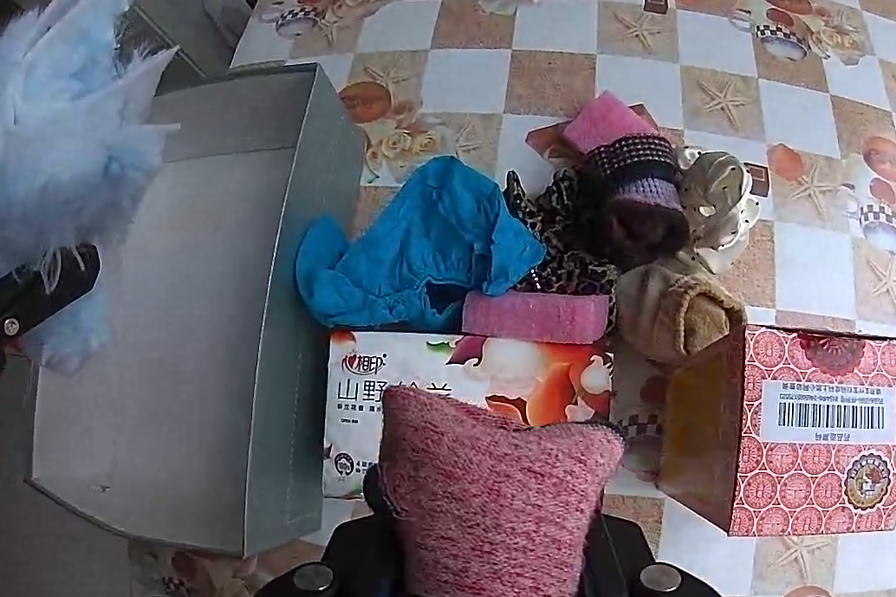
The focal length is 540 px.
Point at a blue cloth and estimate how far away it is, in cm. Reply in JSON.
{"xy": [449, 237], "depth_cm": 28.8}
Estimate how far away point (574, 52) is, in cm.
36.8
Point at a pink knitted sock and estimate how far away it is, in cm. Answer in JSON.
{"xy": [492, 499], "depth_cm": 8.4}
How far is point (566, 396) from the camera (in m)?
0.264
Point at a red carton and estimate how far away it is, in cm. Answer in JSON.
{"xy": [786, 433], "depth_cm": 16.8}
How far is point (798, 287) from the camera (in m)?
0.321
